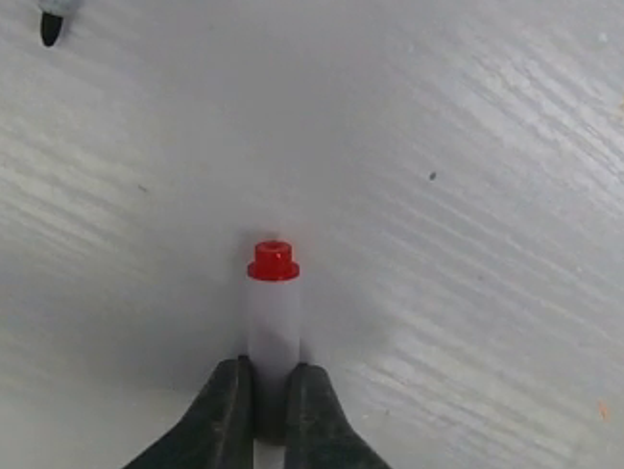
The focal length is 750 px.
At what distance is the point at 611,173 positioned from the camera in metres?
0.140

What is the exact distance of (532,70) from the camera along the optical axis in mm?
133

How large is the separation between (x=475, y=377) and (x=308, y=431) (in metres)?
0.058

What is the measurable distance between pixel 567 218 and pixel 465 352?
0.033 meters

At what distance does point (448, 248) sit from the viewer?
0.466 ft

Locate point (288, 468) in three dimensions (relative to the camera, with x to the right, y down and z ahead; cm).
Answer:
(-0.3, 2.9, 9.1)

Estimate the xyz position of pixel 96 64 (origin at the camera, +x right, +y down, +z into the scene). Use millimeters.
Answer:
(-36, -28, 127)

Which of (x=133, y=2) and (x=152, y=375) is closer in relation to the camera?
(x=133, y=2)

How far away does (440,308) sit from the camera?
0.146 metres

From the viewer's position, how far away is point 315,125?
5.23 inches

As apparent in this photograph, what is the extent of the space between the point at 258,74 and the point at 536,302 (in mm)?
69

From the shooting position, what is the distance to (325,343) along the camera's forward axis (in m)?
0.146

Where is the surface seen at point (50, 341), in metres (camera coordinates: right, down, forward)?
(-0.050, 0.020, 0.142)

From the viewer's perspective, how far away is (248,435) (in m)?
0.101

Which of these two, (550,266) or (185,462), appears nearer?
(185,462)

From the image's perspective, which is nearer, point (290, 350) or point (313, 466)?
point (313, 466)

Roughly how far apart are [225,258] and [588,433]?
86 millimetres

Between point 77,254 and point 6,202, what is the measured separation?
1.5 centimetres

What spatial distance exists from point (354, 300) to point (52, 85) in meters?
0.066

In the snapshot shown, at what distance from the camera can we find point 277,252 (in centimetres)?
13.6

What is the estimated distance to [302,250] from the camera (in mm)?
140

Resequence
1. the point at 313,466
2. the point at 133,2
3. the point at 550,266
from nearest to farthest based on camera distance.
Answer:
the point at 313,466 < the point at 133,2 < the point at 550,266

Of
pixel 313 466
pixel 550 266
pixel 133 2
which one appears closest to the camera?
pixel 313 466
